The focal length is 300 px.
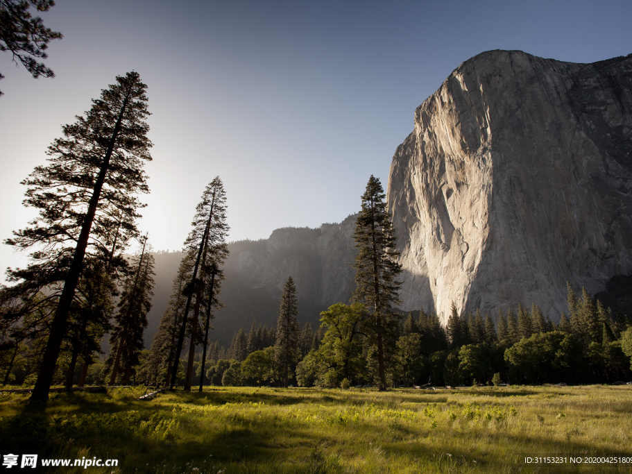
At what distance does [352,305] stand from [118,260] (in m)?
16.5

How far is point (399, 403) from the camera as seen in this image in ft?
41.7

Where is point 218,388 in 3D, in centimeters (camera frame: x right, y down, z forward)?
(-886, 1402, 2833)

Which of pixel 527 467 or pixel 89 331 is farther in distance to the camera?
pixel 89 331

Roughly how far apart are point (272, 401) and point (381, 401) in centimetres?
597

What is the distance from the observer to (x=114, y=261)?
535 inches

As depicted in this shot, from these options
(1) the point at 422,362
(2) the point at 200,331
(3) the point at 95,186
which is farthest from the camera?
(1) the point at 422,362

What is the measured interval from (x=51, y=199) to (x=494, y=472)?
16.6 metres

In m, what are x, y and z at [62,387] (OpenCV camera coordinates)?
(-13.37, 7.99, 16.60)

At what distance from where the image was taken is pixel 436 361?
61570 mm

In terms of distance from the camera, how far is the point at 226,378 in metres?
80.3

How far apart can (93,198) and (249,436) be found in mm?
12072

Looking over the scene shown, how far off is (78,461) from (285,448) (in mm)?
3416

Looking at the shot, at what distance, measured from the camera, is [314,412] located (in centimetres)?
1023

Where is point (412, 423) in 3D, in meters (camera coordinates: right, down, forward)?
(2.57, 4.93, 7.91)

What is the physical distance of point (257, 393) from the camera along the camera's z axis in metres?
21.0

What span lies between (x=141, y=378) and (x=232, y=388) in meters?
28.2

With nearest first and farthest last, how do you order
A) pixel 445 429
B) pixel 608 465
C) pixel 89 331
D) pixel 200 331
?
1. pixel 608 465
2. pixel 445 429
3. pixel 89 331
4. pixel 200 331

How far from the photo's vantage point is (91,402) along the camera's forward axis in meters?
12.5

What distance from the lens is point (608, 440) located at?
20.0 ft

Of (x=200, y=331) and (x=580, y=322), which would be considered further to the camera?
(x=580, y=322)

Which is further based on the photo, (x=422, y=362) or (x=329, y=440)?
(x=422, y=362)

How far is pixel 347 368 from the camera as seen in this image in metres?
24.4
